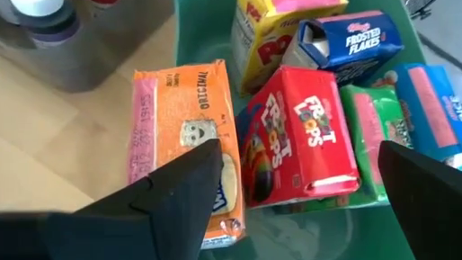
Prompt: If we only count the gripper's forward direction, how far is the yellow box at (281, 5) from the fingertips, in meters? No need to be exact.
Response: Estimated 0.11 m.

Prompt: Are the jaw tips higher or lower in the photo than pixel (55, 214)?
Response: The jaw tips are higher in the photo.

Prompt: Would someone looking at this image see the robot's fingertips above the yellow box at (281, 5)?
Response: No.

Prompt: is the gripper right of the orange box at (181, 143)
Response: Yes.

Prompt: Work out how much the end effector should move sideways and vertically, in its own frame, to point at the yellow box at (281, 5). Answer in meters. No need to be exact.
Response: Move 0.01 m to the left and 0.05 m up.

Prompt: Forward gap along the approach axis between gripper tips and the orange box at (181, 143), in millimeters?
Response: 26 mm more.

